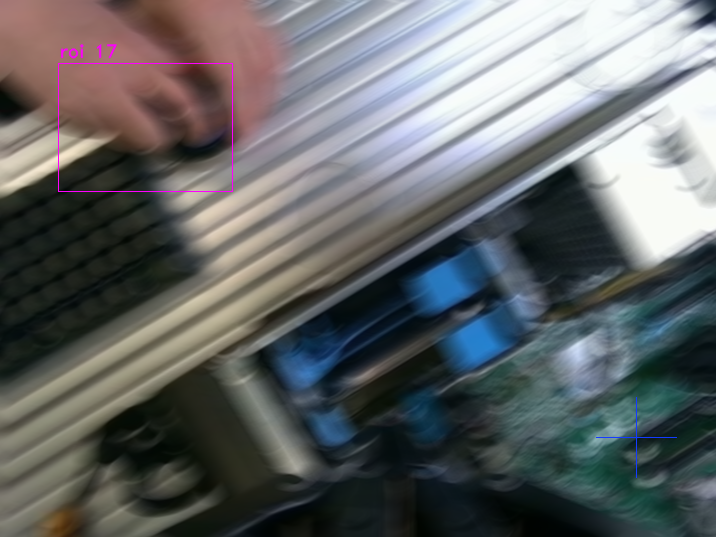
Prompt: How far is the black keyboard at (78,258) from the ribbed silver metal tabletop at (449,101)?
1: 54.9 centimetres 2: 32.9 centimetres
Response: 2

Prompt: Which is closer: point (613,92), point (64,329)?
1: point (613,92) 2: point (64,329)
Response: 2

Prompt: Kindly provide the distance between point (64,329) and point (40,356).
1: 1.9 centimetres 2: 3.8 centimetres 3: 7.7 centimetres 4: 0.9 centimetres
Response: 2

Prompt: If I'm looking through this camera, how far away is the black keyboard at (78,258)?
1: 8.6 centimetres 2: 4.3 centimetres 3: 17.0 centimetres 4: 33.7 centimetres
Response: 4

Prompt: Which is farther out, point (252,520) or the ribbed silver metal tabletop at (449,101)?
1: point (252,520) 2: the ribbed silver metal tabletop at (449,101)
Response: 2

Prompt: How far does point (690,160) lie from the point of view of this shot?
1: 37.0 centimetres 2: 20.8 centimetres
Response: 2

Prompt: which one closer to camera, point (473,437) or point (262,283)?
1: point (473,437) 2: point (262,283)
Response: 1

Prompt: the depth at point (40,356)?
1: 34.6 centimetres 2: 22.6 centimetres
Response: 1

